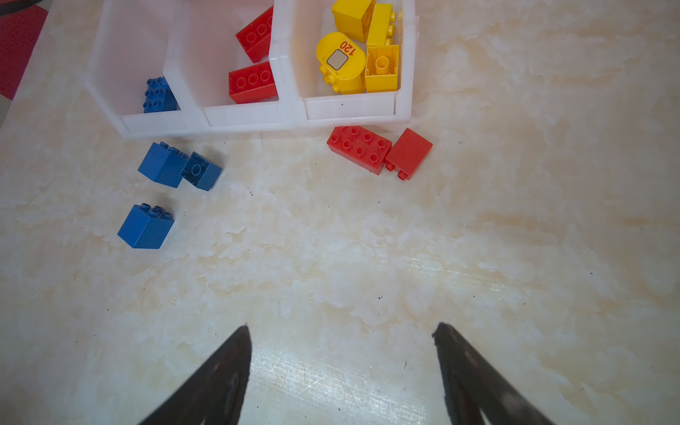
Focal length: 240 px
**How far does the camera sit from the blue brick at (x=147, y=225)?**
276 millimeters

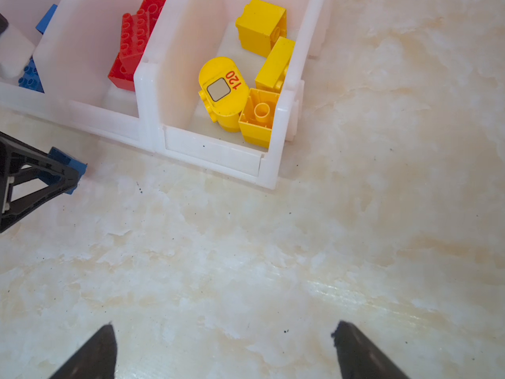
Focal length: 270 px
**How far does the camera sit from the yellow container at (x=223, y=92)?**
248 millimeters

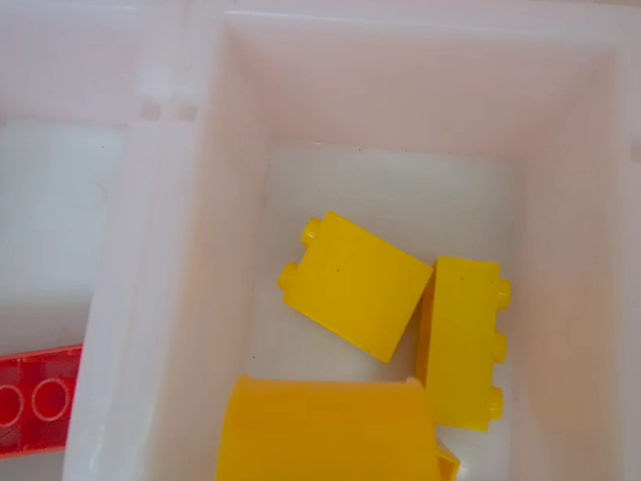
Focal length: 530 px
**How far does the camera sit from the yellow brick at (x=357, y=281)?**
167 millimeters

